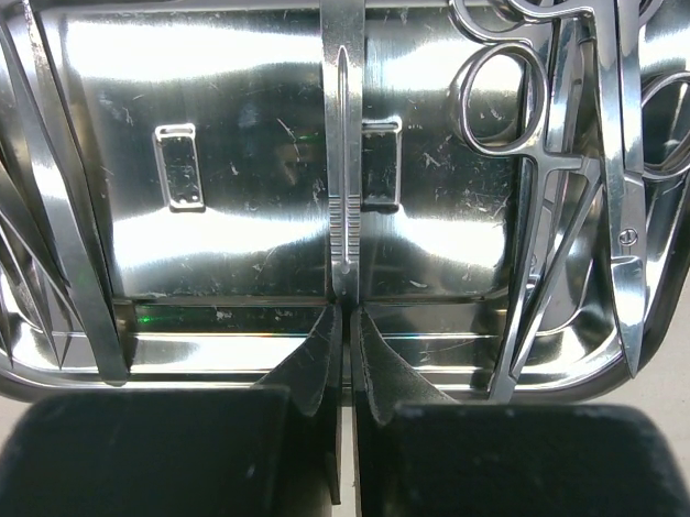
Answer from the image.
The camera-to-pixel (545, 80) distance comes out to 11.5cm.
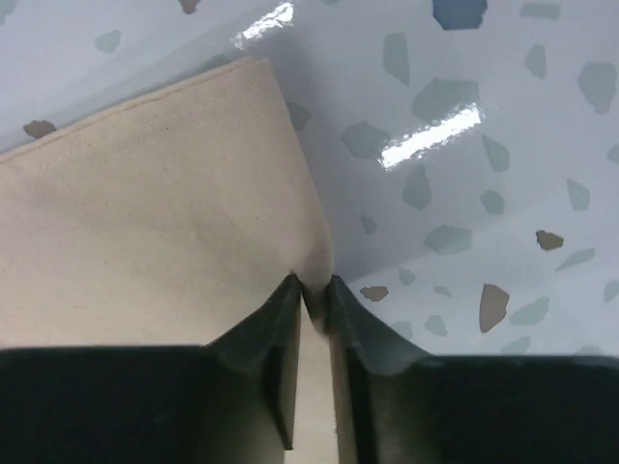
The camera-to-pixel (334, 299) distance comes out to 12.1cm.
